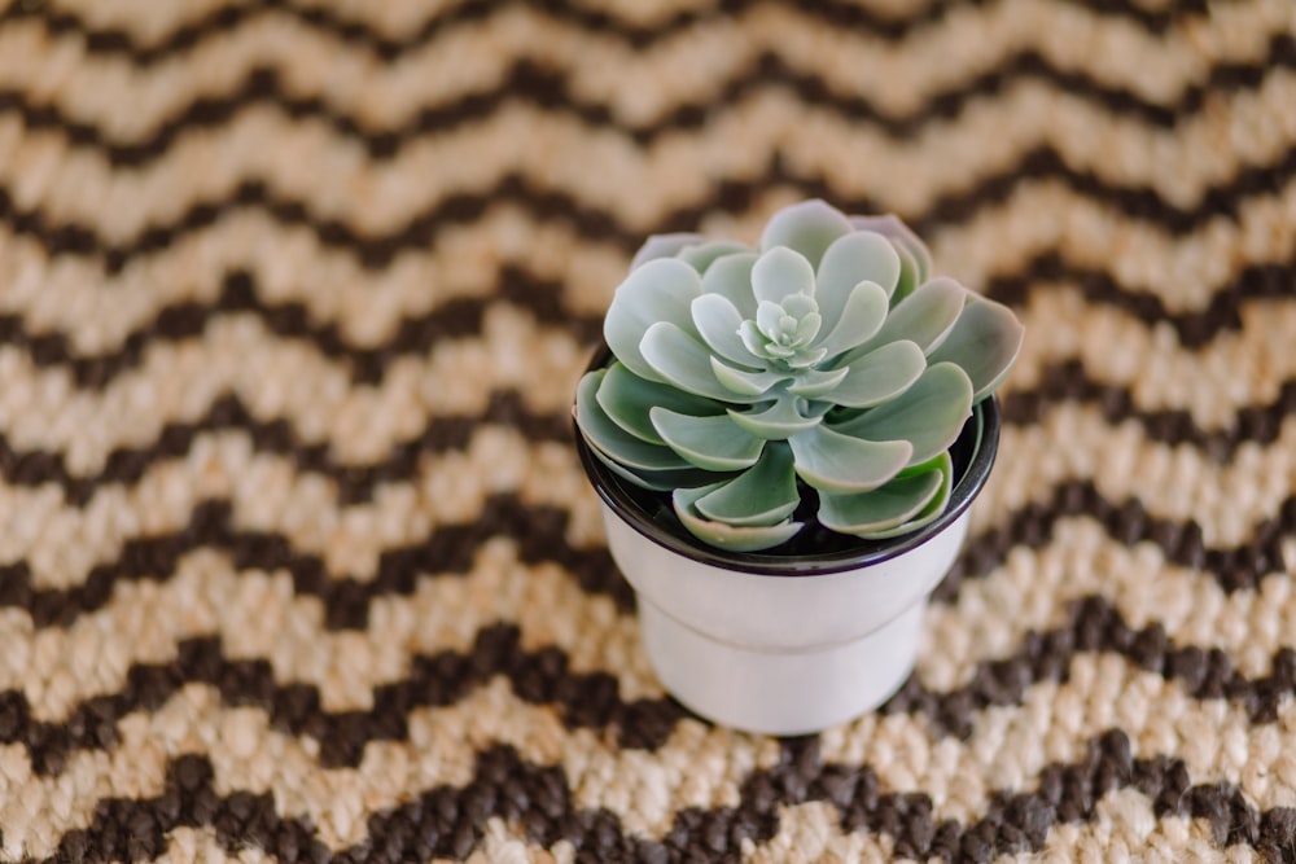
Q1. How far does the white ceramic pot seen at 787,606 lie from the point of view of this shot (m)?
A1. 0.452 metres

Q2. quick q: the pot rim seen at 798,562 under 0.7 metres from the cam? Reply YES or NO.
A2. YES

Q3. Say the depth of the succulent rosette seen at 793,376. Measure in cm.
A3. 44.9 centimetres

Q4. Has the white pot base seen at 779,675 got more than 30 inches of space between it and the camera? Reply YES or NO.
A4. NO

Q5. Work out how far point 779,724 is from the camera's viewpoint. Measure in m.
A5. 0.500 metres

